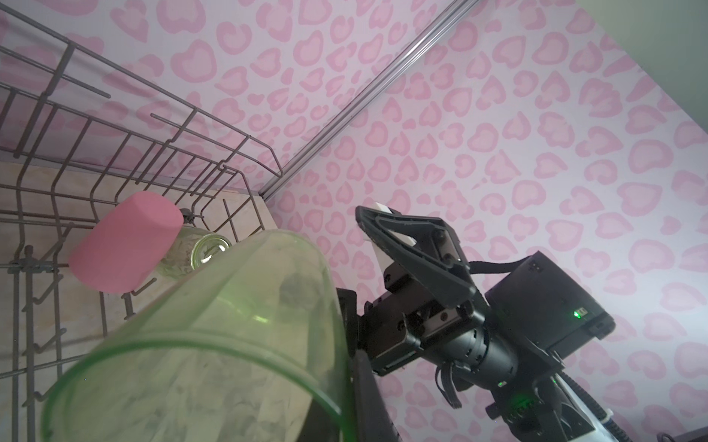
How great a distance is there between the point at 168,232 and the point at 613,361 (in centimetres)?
91.3

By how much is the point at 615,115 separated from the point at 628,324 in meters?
0.439

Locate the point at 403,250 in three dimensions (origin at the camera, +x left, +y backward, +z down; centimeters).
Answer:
(-2.9, -15.1, 1.7)

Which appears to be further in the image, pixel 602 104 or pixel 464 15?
pixel 464 15

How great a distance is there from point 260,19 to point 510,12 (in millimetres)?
615

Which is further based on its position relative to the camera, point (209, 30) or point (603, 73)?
point (603, 73)

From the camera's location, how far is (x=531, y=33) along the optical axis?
0.632 m

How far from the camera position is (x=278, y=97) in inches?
22.67

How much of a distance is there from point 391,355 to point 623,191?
2.345ft

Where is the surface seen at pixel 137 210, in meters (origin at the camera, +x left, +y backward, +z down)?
(0.245, -0.273, -0.012)

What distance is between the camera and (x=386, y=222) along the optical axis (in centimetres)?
16.5

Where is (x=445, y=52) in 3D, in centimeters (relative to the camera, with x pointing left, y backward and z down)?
(-24.7, -69.3, -42.7)

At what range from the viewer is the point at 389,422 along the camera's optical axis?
0.204ft

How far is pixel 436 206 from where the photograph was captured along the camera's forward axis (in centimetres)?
70.6

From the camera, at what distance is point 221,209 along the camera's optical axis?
0.628 m

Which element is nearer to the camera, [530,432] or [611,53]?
[530,432]

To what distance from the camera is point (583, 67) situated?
60.3 cm

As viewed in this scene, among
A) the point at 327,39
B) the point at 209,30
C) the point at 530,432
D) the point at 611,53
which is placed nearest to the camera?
the point at 530,432

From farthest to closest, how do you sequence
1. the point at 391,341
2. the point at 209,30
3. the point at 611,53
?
the point at 611,53, the point at 209,30, the point at 391,341

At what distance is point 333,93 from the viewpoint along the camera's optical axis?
671 mm

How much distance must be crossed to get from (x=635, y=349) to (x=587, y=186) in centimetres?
35.0

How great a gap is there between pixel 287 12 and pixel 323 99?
0.237m

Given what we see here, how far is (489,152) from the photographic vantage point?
26.18 inches
